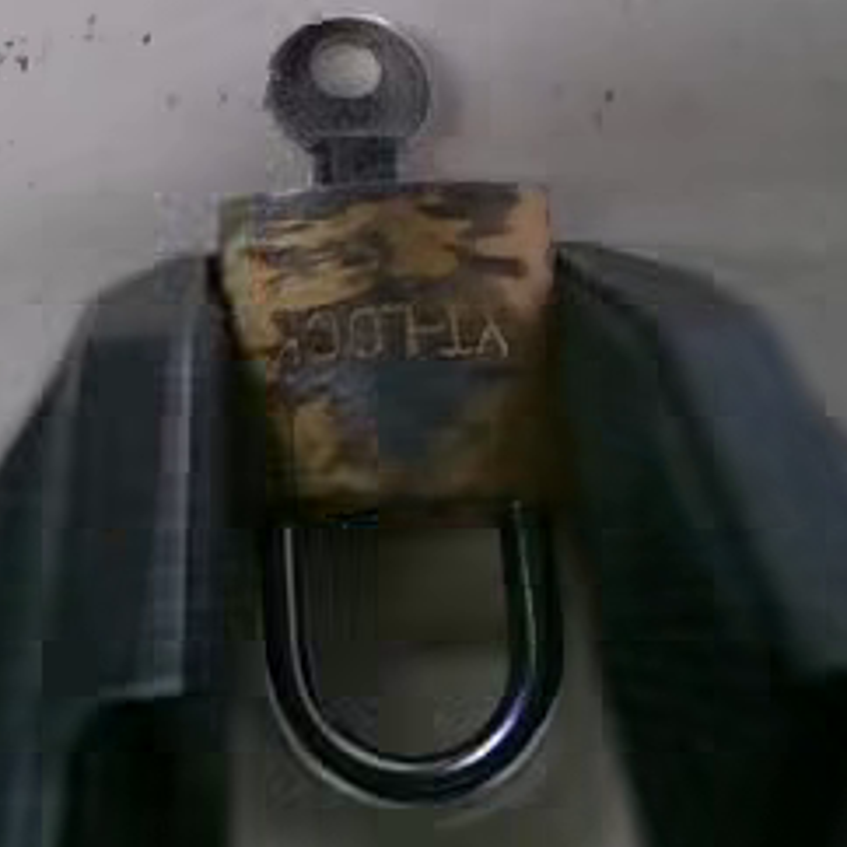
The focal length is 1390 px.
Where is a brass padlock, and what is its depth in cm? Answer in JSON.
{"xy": [393, 302], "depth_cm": 8.9}
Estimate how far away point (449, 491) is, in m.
0.086
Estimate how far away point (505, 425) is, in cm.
8.7
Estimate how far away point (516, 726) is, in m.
0.088
